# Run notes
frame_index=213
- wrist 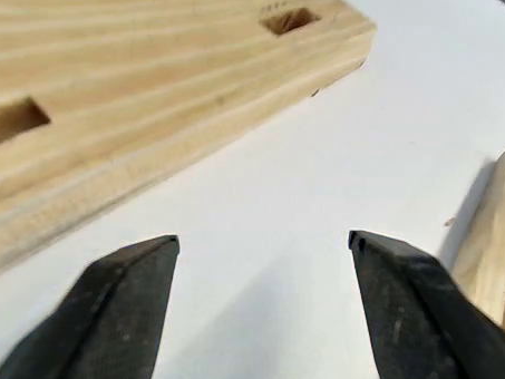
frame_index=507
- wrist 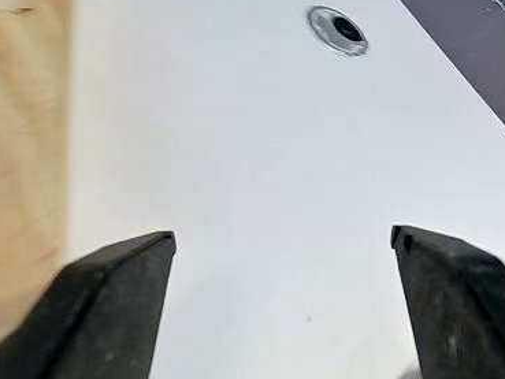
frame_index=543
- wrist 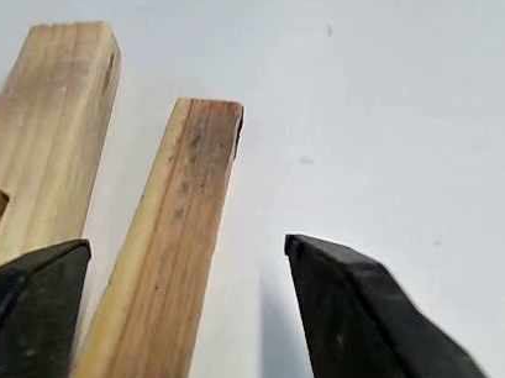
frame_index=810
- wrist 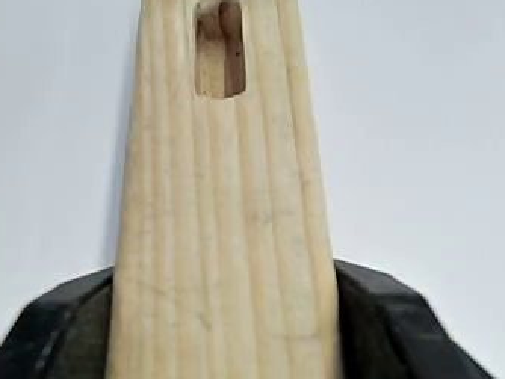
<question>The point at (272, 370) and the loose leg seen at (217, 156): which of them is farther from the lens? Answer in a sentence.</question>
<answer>I think the loose leg seen at (217, 156).</answer>
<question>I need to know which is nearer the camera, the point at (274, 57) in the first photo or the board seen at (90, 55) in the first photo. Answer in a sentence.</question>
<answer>It looks like the board seen at (90, 55) in the first photo is nearer.</answer>
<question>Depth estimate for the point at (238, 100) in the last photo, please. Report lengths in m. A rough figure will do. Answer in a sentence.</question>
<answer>I'd say 0.10 m.</answer>
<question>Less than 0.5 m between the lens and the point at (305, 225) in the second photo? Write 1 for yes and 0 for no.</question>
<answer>1</answer>
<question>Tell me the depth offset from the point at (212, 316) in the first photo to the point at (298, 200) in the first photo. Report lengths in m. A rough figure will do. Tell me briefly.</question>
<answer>About 0.03 m.</answer>
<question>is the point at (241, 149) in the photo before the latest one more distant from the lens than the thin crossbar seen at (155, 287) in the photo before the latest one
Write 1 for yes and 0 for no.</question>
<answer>1</answer>
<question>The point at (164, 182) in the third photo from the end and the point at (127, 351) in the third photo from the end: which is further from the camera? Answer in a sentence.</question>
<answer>That's the point at (164, 182) in the third photo from the end.</answer>
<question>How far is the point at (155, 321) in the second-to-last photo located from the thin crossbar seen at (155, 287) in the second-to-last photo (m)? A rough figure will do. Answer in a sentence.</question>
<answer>I'd say 0.01 m.</answer>
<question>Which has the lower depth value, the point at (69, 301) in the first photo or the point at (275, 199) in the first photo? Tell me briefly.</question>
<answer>The point at (69, 301) in the first photo, it seems.</answer>
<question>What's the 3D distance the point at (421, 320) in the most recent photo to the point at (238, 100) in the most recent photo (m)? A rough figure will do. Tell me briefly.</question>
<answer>roughly 0.06 m</answer>
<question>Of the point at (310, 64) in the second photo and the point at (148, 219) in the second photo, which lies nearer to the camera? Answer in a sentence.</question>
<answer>The point at (148, 219) in the second photo sits closer.</answer>
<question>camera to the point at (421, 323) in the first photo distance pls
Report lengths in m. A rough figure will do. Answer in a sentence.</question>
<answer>The camera is 0.06 m from the point at (421, 323) in the first photo.</answer>
